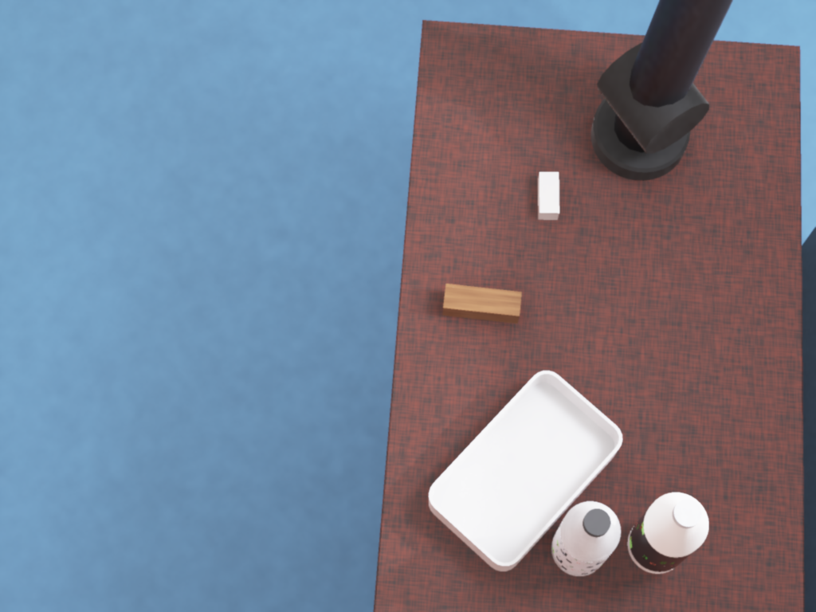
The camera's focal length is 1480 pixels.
<question>How far into the scene is the point at (673, 134), counting from the camera, in metres? No need to be exact. Just the number.</question>
<answer>1.9</answer>
<question>Distance of the block seen at (548, 196) relative to the bottle seen at (668, 533), in metres? No need to be exact. Just the number.</question>
<answer>0.5</answer>
<question>Looking at this photo, what's the depth of the block seen at (548, 196), in metres? No need to be exact. Just the number.</question>
<answer>1.9</answer>
